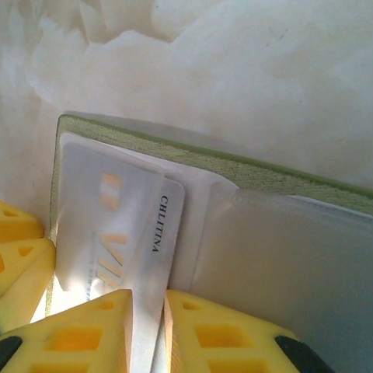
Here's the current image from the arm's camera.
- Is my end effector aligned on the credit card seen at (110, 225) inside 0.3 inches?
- no
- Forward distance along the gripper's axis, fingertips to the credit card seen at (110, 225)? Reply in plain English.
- To be level with the credit card seen at (110, 225), the gripper must still advance 2.1 centimeters.
